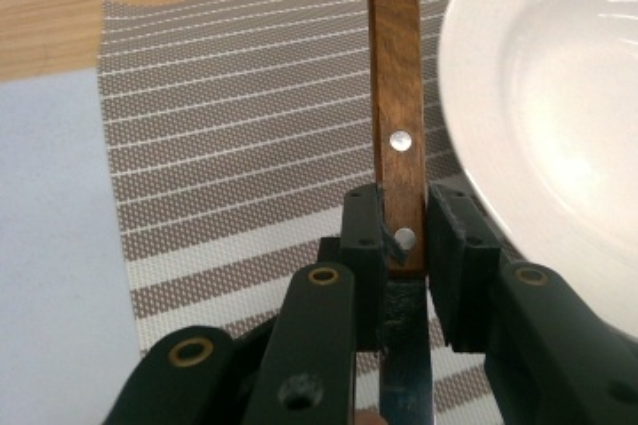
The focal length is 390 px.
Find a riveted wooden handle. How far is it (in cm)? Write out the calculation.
Position in the image: (397, 84)
Endpoints: (375, 138), (423, 137)
Apparent span = √((423 - 375)² + (138 - 137)²) = 48 px
True span ≈ 1.2 cm
Depth = focal length · true span / apparent span = 390 · 1.2 / 48 = 9.8 cm
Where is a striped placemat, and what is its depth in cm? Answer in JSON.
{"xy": [234, 75], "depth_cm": 18.4}
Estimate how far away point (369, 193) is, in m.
0.094
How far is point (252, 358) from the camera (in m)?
0.066
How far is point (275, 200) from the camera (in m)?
0.166
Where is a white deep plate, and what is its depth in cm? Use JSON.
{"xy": [589, 84], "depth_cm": 19.6}
